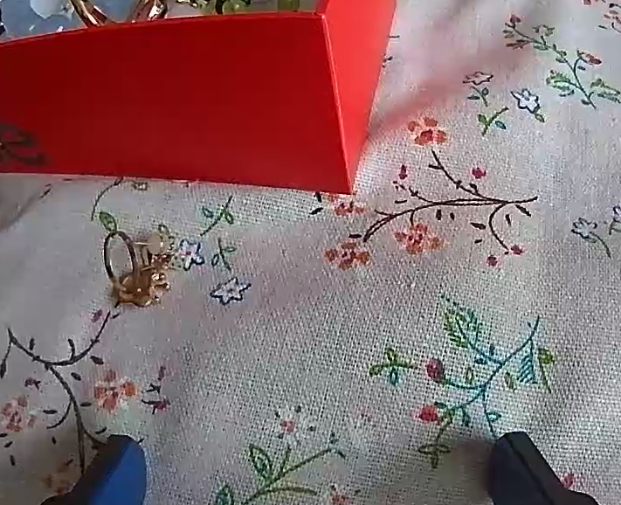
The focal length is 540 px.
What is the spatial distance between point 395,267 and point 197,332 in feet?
0.171

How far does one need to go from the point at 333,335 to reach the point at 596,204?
8.4 centimetres

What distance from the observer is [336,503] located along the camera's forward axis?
0.106 meters

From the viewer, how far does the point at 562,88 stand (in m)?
0.158

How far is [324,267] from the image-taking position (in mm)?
138

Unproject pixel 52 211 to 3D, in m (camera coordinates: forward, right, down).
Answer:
(0.152, -0.079, -0.014)

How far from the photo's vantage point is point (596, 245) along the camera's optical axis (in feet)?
0.428

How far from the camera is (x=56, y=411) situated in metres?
0.123

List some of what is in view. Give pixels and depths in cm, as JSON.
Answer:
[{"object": "bedspread", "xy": [578, 253], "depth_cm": 13.0}]

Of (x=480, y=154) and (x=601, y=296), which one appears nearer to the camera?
(x=601, y=296)

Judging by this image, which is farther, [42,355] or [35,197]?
[35,197]

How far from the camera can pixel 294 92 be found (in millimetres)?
114

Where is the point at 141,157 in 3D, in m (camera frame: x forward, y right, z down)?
(0.148, -0.048, -0.028)

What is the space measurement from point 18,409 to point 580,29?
22.4 cm

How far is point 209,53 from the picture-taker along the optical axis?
0.108 metres

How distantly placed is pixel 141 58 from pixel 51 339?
0.078 m

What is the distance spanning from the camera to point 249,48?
105 mm

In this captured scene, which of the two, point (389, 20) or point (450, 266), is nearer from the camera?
point (450, 266)
